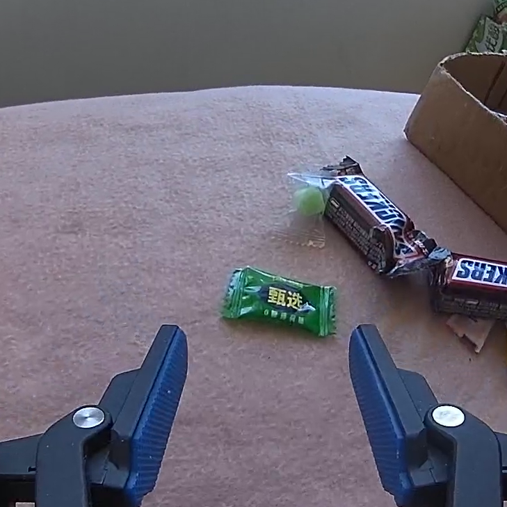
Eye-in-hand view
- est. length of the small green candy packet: 47 millimeters
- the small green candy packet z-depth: 173 millimeters
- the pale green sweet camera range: 204 millimeters
